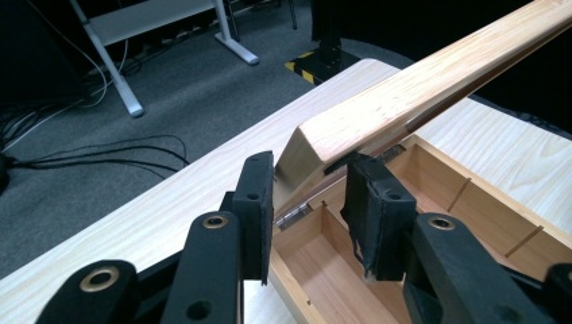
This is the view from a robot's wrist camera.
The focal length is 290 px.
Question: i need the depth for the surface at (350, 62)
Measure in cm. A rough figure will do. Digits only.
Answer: 176

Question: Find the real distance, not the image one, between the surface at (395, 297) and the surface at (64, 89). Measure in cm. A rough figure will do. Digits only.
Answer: 194

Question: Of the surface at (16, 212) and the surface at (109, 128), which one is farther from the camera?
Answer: surface at (109, 128)

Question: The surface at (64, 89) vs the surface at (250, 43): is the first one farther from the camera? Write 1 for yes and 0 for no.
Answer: 0

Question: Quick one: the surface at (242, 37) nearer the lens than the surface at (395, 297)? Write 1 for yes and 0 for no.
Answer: 0

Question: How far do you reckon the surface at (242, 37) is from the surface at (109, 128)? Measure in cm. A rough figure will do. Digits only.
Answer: 120

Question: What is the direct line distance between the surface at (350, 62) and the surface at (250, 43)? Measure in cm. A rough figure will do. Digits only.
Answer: 81

